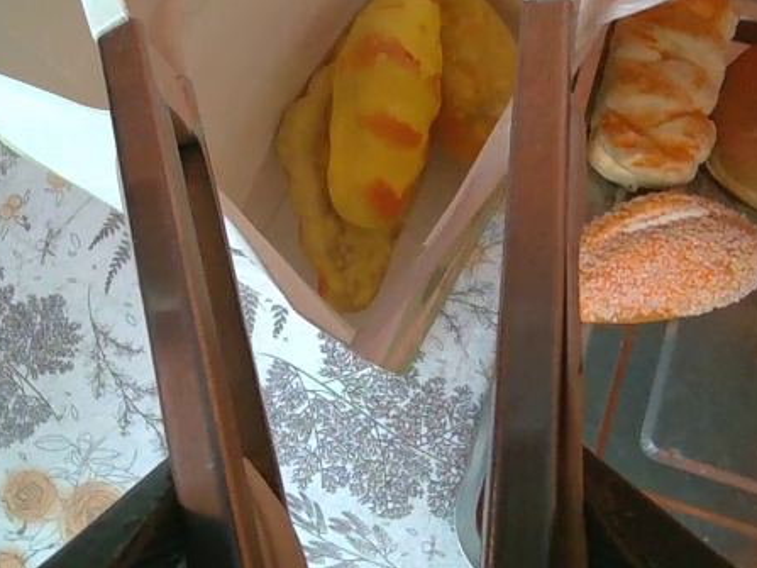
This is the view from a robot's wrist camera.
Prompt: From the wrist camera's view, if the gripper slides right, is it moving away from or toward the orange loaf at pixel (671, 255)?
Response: Toward.

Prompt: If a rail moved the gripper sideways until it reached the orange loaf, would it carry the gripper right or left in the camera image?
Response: Right.

